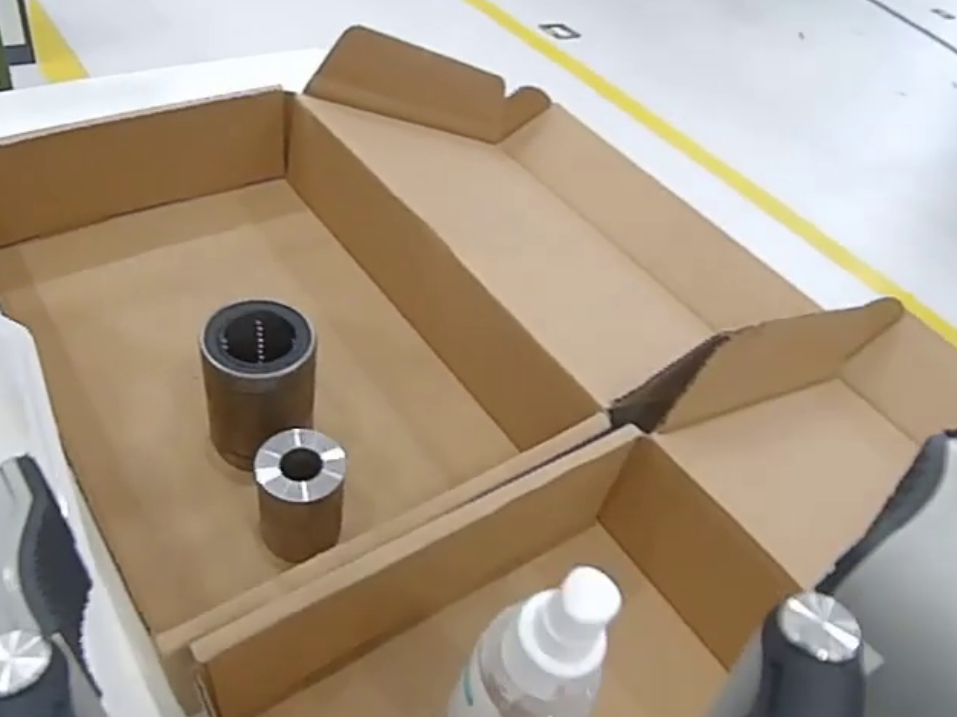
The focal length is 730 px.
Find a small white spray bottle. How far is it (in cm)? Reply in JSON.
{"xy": [525, 694], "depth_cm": 21.1}
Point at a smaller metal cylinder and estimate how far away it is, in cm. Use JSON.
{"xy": [298, 493], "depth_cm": 29.8}
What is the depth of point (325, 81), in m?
0.482
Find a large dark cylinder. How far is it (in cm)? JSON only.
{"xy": [255, 383], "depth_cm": 31.2}
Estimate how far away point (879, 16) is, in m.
3.055
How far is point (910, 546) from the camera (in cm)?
8.6
